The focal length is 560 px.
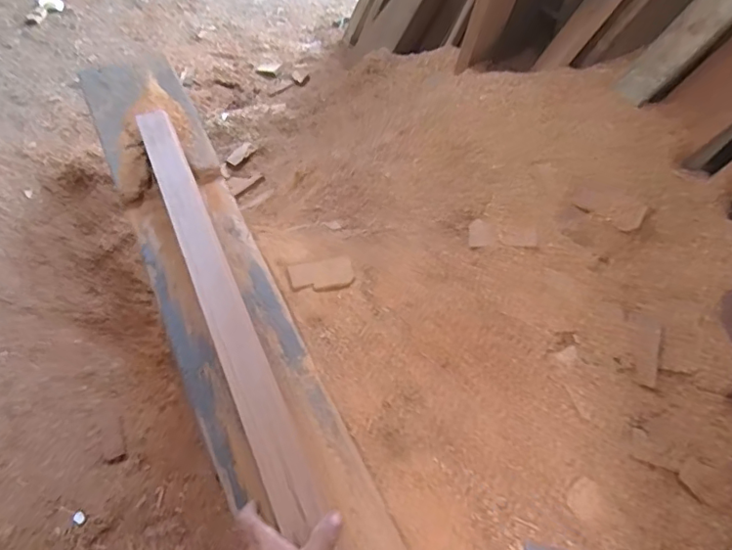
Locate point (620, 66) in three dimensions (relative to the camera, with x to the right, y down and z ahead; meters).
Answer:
(0.455, -0.376, 1.052)

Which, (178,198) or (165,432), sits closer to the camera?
(178,198)

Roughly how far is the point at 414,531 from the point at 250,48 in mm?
2132

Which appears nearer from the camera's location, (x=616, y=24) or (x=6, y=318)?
(x=616, y=24)

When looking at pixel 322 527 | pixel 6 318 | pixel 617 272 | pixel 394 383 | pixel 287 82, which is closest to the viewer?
pixel 322 527

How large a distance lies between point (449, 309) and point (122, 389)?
0.975 m

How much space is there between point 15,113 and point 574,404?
2.282 metres

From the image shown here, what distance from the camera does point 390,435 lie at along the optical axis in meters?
0.804

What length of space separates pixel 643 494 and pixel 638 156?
0.536m

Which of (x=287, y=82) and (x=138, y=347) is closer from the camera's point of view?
(x=138, y=347)

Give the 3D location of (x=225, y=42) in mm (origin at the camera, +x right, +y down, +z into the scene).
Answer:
(-609, -1002, 2386)

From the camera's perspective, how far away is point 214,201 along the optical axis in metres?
0.978

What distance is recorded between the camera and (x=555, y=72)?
1.098m

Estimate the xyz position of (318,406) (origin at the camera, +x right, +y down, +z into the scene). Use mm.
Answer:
(-68, 184, 785)

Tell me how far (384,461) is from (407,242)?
375mm

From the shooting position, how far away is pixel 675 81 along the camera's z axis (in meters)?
0.964

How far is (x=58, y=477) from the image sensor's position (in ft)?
4.353

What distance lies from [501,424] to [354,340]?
242mm

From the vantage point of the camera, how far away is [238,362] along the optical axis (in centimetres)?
69.6

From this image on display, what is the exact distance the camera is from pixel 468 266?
0.911m

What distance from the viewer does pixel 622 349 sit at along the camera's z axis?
2.890 feet

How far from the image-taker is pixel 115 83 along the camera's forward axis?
1.111m

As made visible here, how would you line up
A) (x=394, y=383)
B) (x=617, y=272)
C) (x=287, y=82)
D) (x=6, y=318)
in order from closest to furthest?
(x=394, y=383) → (x=617, y=272) → (x=6, y=318) → (x=287, y=82)
